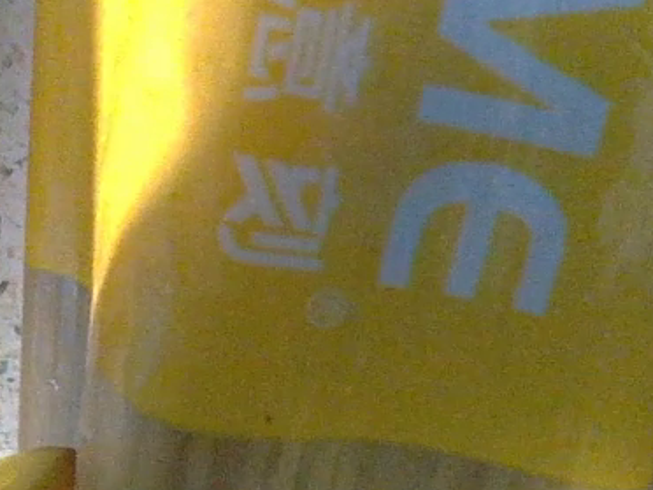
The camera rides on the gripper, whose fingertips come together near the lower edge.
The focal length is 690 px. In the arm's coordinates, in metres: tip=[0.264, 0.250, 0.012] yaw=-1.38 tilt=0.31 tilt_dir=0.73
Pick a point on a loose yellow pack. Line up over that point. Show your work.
Loose yellow pack: pixel (397, 148)
Going straight down, the gripper lands at: (323, 480)
Gap right in the picture: about 0.010 m
Gap up in the picture: about 0.047 m
Picture right, in the arm's axes = (cos(yaw), sin(yaw)) = (cos(-1.38), sin(-1.38)) = (0.190, -0.982)
Picture up, in the arm's axes = (-sin(yaw), cos(yaw)) = (0.982, 0.190)
Move = gap right * picture right + gap up * picture up = 0.010 * (0.190, -0.982) + 0.047 * (0.982, 0.190) = (0.048, -0.001) m
Target = tip + move = (0.264, 0.250) + (0.048, -0.001) = (0.312, 0.249) m
Distance to move = sqrt(0.048^2 + (-0.001)^2) = 0.048 m
Lined up to begin with (within 0.02 m)? 0.048 >= 0.02, so no
